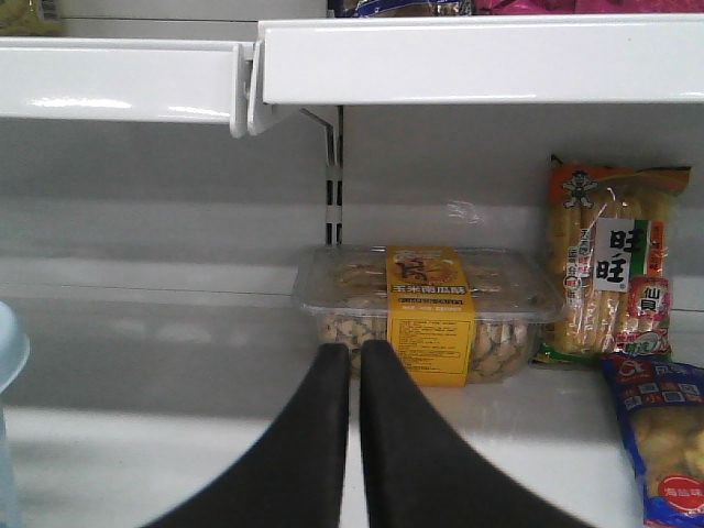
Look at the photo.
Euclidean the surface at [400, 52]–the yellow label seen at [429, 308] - 11.5 inches.
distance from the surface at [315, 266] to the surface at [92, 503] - 10.7 inches.
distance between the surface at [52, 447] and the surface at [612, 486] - 16.6 inches.
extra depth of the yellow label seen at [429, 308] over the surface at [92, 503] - 3.0 inches.
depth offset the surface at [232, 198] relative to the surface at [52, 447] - 6.8 inches.
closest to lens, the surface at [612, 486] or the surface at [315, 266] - The surface at [612, 486].
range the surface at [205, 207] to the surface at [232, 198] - 1.3 inches.
